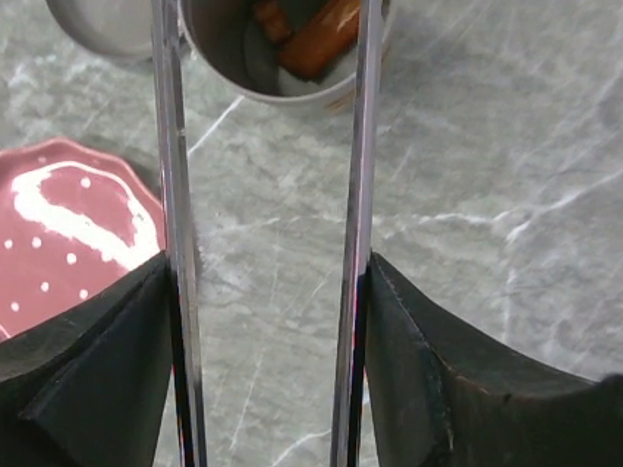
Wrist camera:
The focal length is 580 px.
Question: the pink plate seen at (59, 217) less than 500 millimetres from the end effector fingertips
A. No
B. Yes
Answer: B

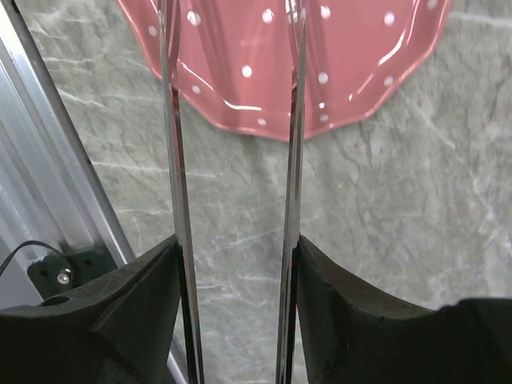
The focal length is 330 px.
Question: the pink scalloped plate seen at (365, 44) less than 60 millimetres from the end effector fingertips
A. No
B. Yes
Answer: A

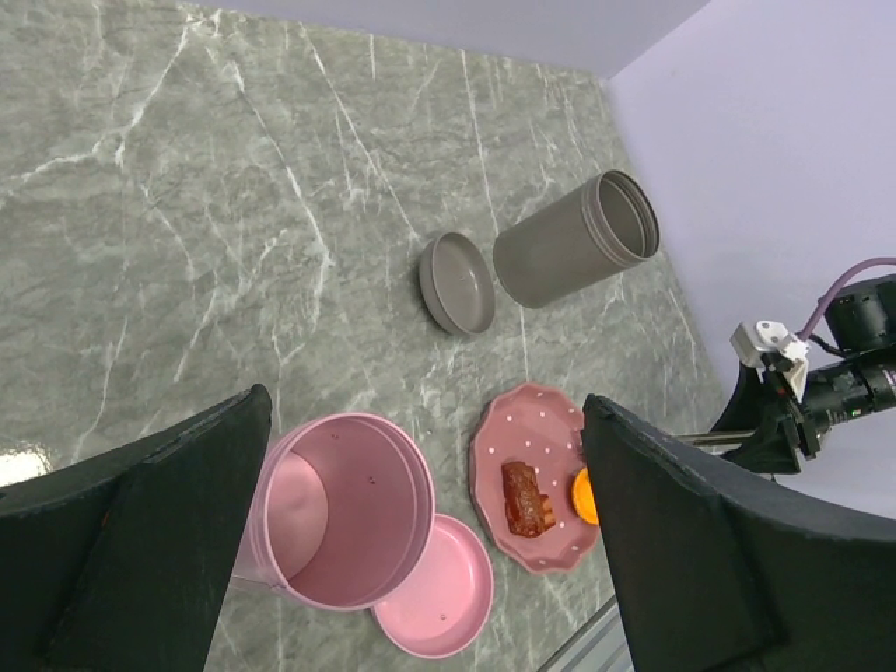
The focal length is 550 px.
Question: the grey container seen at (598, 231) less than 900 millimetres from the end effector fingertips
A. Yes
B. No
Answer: A

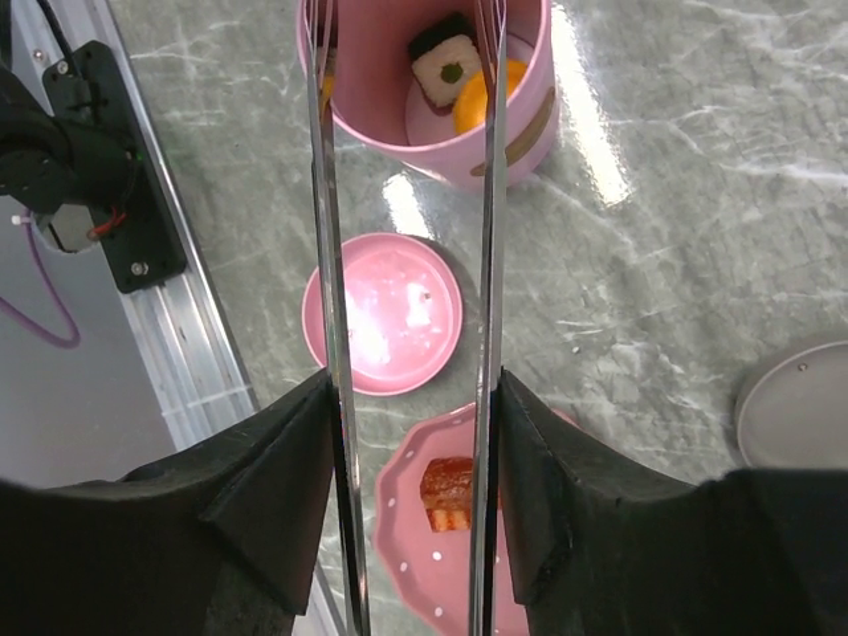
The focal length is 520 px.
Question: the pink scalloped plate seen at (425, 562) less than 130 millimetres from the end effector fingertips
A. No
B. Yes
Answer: A

